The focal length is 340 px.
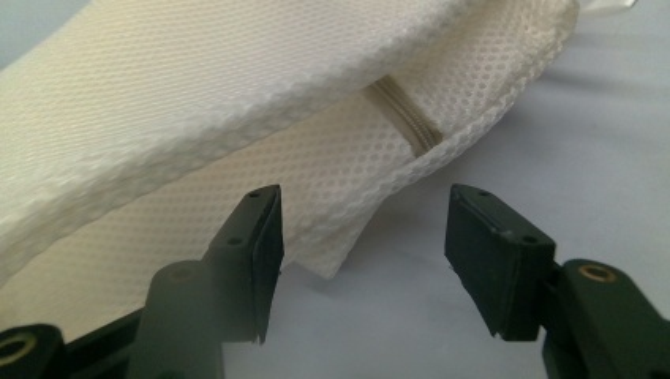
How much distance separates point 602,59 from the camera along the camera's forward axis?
0.511 ft

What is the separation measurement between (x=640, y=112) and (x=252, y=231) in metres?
0.16

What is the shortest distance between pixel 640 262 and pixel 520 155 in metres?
0.06

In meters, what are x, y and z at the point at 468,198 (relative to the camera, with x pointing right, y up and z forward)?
(0.034, -0.002, 0.087)

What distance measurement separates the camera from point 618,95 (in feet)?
0.48

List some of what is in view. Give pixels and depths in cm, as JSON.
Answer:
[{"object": "cloth", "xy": [332, 261], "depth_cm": 13.1}]

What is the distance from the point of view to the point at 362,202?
4.46 inches

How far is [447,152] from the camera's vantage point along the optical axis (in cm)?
11.4

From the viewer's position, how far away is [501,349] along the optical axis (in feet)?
0.37

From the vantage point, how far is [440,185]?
148mm

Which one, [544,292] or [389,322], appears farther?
[389,322]

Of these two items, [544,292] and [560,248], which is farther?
[560,248]

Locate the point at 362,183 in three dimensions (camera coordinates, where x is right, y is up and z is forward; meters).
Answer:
(0.009, 0.002, 0.116)

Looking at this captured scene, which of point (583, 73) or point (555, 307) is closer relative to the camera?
point (555, 307)

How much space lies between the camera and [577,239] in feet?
0.40

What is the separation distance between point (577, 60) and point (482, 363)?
0.14 metres

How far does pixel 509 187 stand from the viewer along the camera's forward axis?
0.14 meters

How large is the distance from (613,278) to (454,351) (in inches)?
2.63
